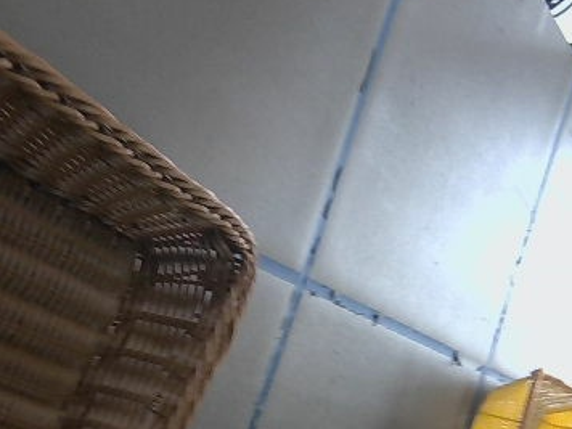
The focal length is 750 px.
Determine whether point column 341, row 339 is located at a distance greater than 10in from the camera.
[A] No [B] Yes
B
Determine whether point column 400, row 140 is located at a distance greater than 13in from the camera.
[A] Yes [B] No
A
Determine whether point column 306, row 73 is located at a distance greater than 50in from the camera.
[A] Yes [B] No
B
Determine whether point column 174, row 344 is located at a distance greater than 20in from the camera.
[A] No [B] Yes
A
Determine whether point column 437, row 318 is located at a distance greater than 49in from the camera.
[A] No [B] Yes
A
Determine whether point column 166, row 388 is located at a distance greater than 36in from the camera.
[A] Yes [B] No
B
